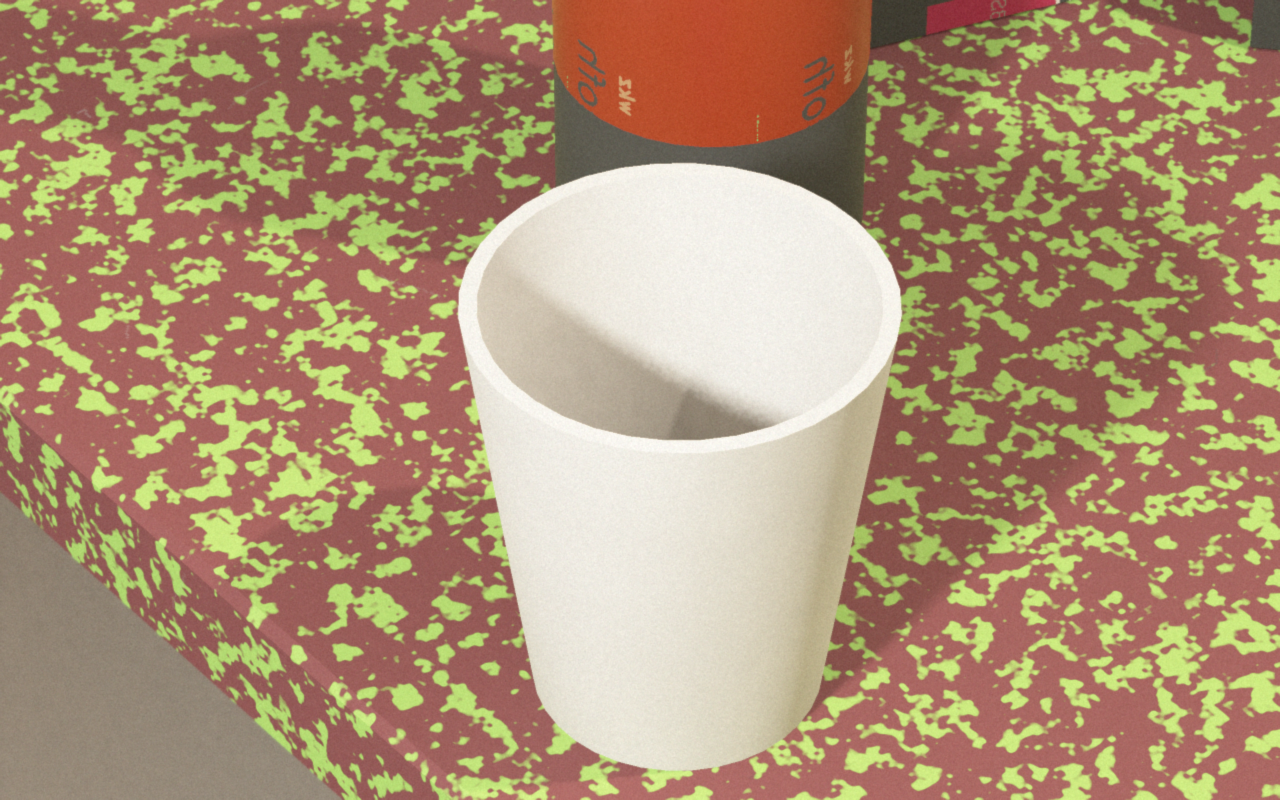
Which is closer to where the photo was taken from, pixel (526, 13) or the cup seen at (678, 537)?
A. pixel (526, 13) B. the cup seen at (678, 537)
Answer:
B.
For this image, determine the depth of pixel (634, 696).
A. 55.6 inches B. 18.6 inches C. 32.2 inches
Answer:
C.
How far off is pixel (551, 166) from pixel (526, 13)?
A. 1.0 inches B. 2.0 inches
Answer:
B.
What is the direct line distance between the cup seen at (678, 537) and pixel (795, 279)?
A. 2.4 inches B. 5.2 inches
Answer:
A.
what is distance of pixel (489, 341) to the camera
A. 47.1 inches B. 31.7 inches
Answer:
B.
